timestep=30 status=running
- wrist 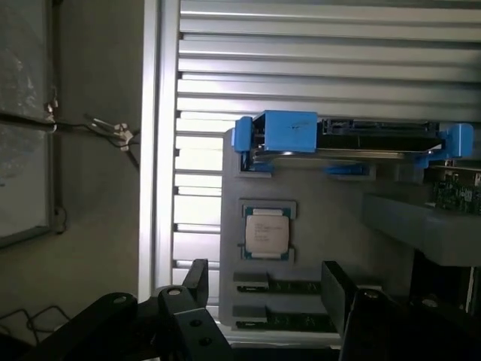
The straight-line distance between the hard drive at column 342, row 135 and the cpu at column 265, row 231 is 16.0 cm.
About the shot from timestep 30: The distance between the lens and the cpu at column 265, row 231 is 29.3 cm.
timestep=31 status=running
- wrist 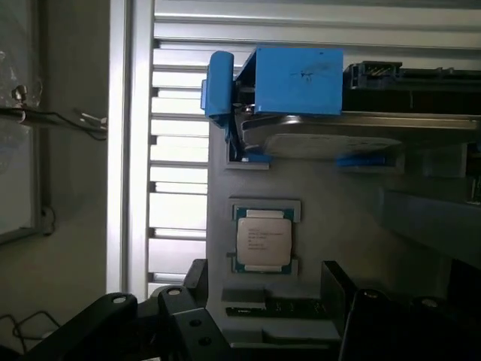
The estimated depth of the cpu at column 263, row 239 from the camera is 23.2 cm.
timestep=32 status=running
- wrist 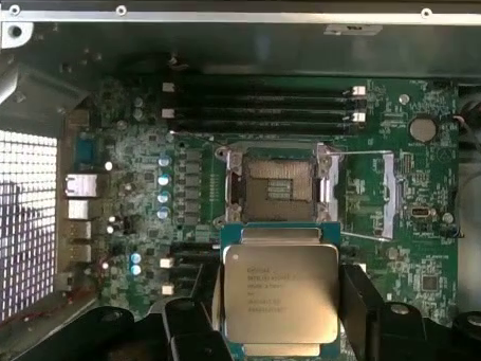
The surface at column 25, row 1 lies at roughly 19.0 cm from the camera.
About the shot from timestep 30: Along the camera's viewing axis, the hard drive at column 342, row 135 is 15.2 cm out.
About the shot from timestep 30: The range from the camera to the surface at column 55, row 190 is 116.7 cm.
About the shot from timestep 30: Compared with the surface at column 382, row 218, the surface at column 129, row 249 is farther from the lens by 91.5 cm.
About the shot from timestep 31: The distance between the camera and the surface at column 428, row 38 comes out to 24.1 cm.
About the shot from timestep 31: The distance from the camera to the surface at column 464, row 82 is 9.2 cm.
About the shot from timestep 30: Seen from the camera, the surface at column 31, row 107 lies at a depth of 98.9 cm.
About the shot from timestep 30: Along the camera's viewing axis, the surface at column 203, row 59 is 30.7 cm out.
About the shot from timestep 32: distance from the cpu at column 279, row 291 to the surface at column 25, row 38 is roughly 16.3 cm
